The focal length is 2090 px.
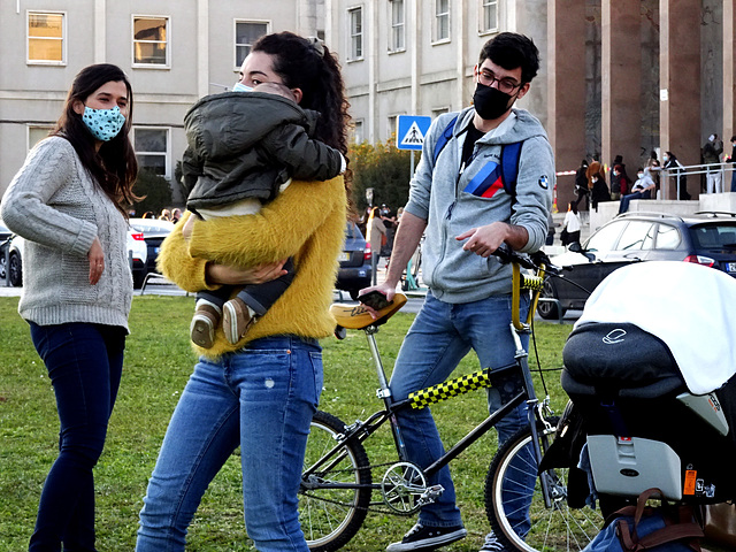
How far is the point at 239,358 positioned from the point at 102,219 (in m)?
2.03

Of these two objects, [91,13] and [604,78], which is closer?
[604,78]

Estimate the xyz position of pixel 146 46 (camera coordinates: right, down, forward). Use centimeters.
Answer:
(-838, -868, 7907)

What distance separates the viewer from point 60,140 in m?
7.66

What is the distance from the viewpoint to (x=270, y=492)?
5.74 m

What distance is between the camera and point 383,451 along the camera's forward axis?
1000 cm

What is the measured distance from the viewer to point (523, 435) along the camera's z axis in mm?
8523

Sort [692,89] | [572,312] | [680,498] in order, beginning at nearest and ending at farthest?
1. [680,498]
2. [572,312]
3. [692,89]

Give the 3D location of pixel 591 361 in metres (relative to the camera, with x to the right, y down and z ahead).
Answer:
(0.58, 0.22, 5.41)

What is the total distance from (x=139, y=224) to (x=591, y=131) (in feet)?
82.8

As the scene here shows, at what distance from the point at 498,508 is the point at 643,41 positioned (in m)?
59.7

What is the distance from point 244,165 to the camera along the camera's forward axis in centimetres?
562

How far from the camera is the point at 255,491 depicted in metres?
5.75

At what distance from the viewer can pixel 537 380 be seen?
16534mm

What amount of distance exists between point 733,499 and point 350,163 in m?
1.56

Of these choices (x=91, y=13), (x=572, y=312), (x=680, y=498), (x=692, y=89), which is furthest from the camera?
(x=91, y=13)

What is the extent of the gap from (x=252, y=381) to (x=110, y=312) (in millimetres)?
1954

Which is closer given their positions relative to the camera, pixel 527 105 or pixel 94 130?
pixel 94 130

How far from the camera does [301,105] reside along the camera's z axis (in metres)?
6.13

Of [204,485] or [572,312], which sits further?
[572,312]

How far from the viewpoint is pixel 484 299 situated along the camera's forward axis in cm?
850

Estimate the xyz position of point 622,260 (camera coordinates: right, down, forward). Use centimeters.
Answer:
(338, -21, 2775)

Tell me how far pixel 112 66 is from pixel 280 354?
2.76 meters
